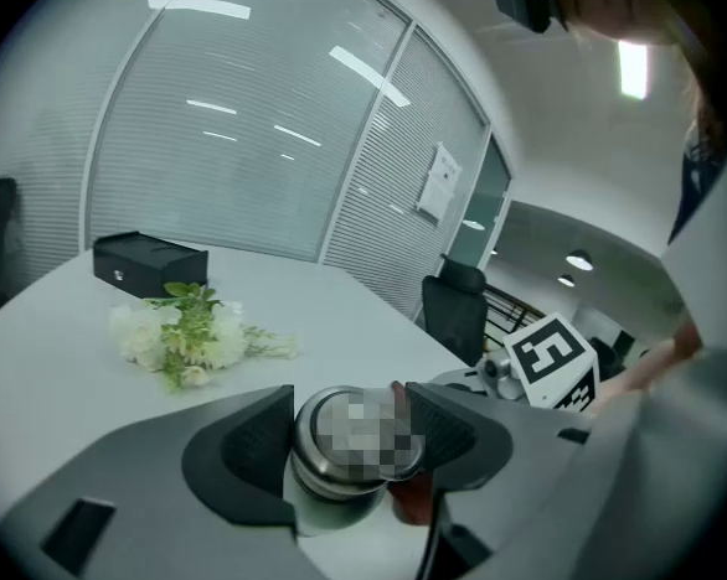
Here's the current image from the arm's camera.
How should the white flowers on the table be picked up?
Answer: Grip them gently by the stems so the petals aren't crushed.
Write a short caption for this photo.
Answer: A gripper at work over a white office table
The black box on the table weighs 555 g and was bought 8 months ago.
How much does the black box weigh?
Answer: The black box weighs 555 g.
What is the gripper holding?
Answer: A shiny, silver-rimmed round object
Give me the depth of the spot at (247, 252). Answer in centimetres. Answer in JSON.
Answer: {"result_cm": 68.7}
